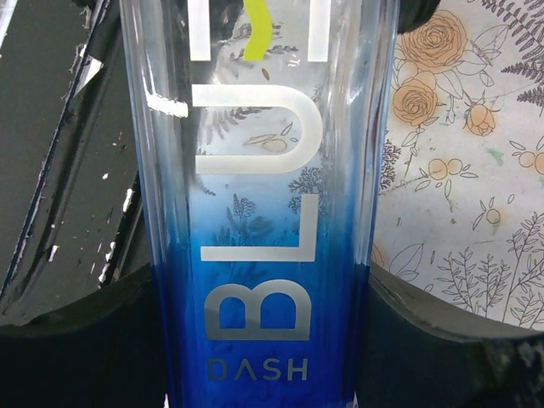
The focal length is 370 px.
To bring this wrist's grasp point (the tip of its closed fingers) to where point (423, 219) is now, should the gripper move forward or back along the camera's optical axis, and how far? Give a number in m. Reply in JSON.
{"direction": "forward", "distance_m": 0.071}

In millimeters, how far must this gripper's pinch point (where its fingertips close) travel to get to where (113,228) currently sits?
128

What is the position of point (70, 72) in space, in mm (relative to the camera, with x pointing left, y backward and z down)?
(132, -238, -86)

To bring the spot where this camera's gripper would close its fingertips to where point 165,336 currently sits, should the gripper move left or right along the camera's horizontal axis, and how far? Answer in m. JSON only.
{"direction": "left", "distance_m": 0.026}

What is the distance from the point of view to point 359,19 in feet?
0.26

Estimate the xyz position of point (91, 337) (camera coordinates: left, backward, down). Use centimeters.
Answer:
(3.2, -6.5, 2.4)

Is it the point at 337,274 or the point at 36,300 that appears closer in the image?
the point at 337,274

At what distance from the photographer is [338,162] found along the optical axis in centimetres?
8.7

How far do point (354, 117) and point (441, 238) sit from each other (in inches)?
6.37

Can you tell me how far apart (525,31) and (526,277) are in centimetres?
14.7

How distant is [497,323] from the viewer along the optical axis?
75 millimetres

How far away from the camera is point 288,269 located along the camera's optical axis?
0.09 metres

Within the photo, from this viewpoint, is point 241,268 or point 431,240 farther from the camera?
point 431,240

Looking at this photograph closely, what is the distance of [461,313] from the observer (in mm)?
79

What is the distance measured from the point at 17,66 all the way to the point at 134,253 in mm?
149

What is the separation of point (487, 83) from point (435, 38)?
0.04 metres

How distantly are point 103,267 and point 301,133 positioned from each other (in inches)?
7.64

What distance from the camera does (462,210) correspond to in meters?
0.22

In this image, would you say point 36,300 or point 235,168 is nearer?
point 235,168

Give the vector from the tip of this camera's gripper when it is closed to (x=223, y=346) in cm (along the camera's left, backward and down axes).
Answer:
(0.9, 5.2, 1.8)

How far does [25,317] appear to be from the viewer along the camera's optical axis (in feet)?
0.76

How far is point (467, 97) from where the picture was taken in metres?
0.22

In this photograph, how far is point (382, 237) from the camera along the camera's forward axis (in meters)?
0.22

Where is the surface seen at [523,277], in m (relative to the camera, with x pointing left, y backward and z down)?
(-0.146, -0.214, 0.043)

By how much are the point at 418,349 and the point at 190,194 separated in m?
0.06
